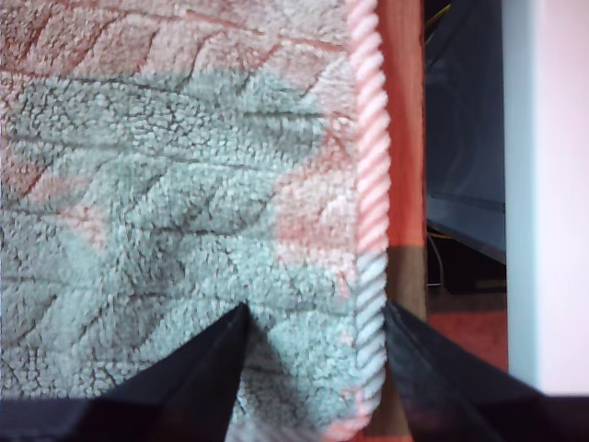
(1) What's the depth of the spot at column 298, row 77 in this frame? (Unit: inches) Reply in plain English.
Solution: In camera coordinates, the spot at column 298, row 77 has a depth of 4.8in.
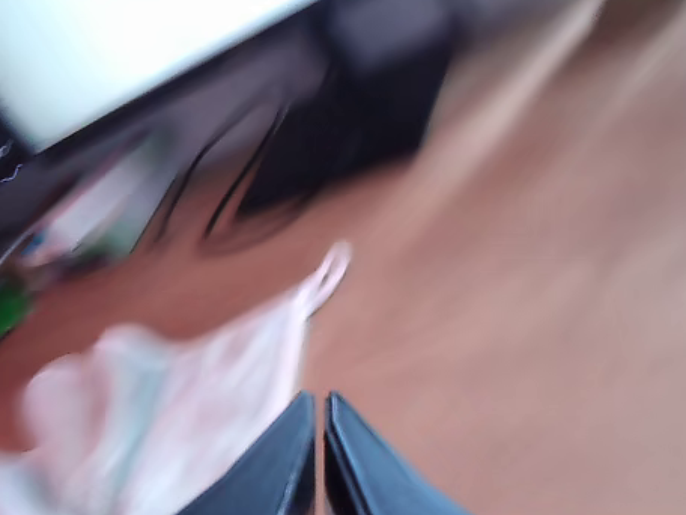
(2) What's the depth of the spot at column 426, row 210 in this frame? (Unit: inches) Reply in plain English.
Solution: In camera coordinates, the spot at column 426, row 210 has a depth of 15.5in.
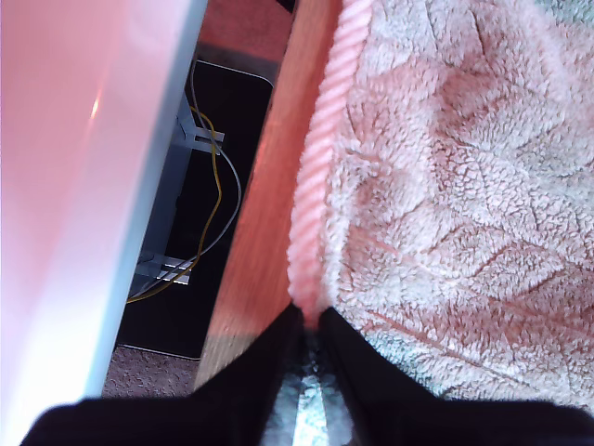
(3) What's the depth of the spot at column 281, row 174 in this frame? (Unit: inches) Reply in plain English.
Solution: In camera coordinates, the spot at column 281, row 174 has a depth of 5.3in.
